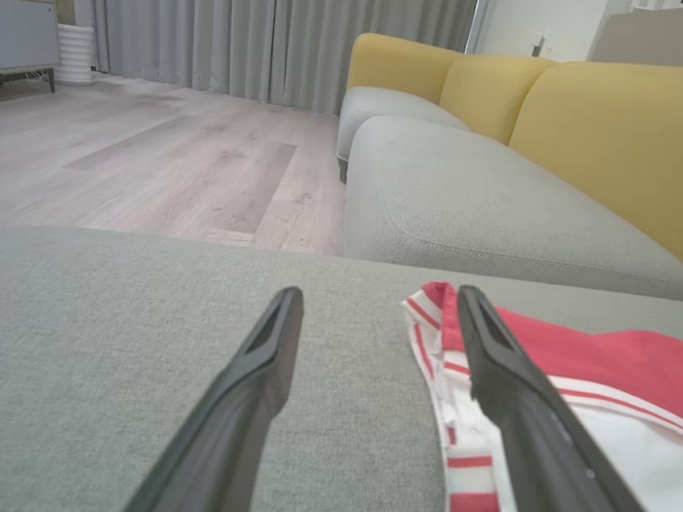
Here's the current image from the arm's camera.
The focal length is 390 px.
Query: In terms of distance from the camera, by what margin does the white wall located at column 555, row 1 exceed the wood floor located at column 103, row 154?
1: 0.393 m
2: 0.572 m
3: 0.185 m
4: 0.269 m
Result: 4
Query: In terms of distance from the camera, by what margin does the point at column 393, row 160 exceed the point at column 541, row 483?
1: 0.408 m
2: 0.794 m
Result: 2
Query: In terms of distance from the camera, by what margin does the point at column 221, row 171 exceed the point at column 609, row 79?
1: 3.118 m
2: 0.658 m
3: 1.432 m
Result: 2
Query: In terms of distance from the camera, by what margin does the point at column 120, row 101 exceed the point at column 146, row 247?
1: 4.171 m
2: 2.177 m
Result: 2
Query: Distance of the white wall located at column 555, row 1 relative to the wood floor located at column 103, row 154?
1: 1.011 m
2: 2.208 m
Result: 2
Query: Between the point at column 393, row 160 and the point at column 113, row 283, how far is it?
1: 0.440 m
2: 0.289 m
3: 0.668 m
Result: 3
Query: please estimate depth for the point at column 113, row 283
1: 0.136 m
2: 1.261 m
3: 0.600 m
4: 0.285 m
Result: 4
Query: So how far is the point at column 541, row 483 from the point at column 146, row 247?
1: 0.639 m
2: 0.195 m
3: 0.353 m
4: 0.108 m
Result: 3
